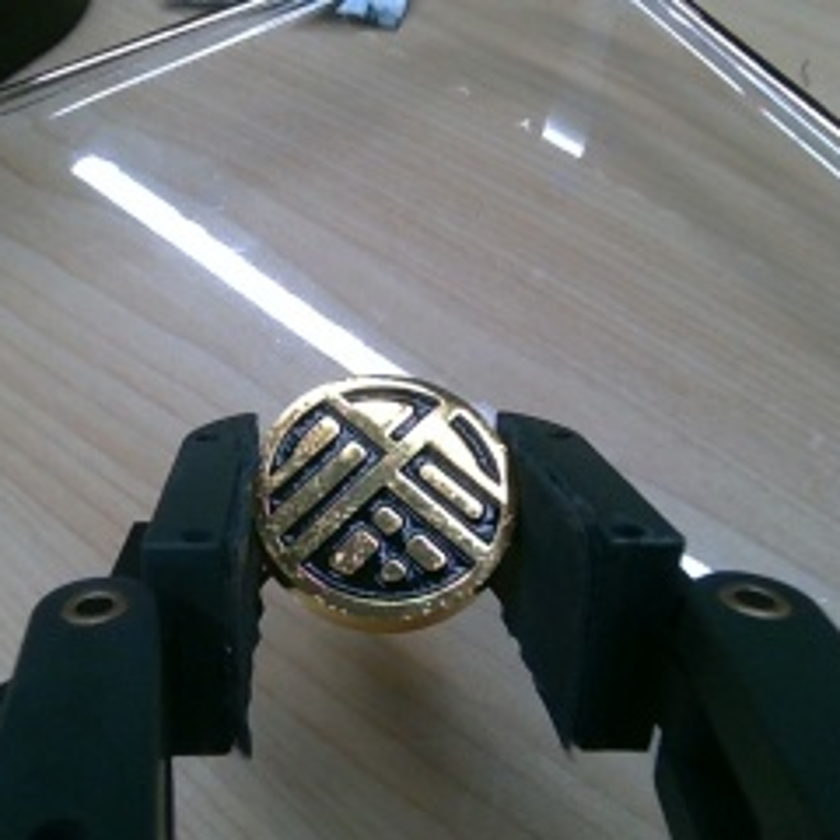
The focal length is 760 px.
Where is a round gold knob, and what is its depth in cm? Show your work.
Location: (379, 481)
Edge pixels: (385, 379), (385, 628)
Apparent span = 628 - 379 = 249 px
Real span ≈ 3.0 cm
Depth = focal length * real span / apparent span = 760 * 3.0 / 249 = 9.2 cm
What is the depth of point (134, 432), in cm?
15.2
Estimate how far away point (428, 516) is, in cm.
8.8
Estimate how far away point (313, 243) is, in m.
0.174
